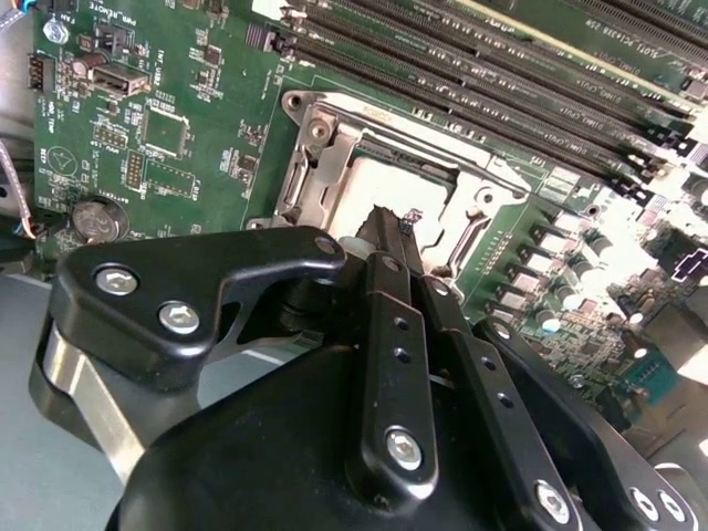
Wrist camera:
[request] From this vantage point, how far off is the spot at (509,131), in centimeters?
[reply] About 15.8 cm.
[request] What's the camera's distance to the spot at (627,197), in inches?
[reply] About 6.2 in.
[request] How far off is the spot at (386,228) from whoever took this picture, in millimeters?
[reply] About 148 mm.
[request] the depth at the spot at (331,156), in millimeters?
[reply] About 164 mm.
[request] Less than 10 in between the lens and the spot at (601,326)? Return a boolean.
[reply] True
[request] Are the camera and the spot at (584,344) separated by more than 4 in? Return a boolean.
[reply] True
